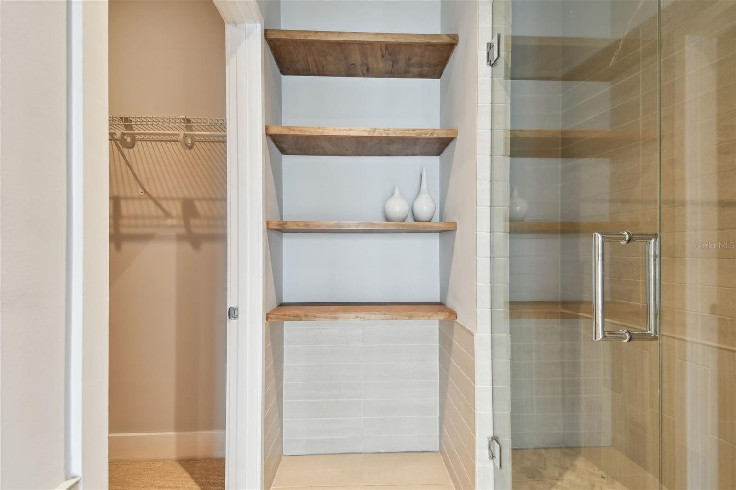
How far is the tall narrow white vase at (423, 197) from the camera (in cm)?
186.0
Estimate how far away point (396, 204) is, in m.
1.856
